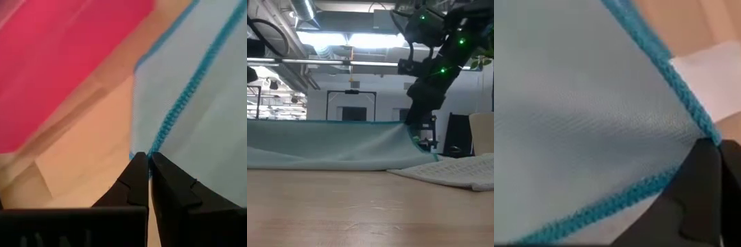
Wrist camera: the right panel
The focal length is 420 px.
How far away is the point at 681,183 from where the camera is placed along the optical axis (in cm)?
7.8

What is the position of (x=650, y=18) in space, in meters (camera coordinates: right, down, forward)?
(0.018, -0.054, 0.212)

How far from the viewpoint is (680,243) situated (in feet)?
0.191

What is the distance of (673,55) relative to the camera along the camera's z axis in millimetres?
211

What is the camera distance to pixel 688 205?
7.0 centimetres

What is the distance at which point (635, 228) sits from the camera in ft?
0.208

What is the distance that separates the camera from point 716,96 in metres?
0.212

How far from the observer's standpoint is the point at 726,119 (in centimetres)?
21.2

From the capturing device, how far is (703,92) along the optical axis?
0.692ft

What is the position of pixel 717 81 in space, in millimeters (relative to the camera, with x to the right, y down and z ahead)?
(53, -22, 214)

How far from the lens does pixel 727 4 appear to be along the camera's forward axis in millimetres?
225
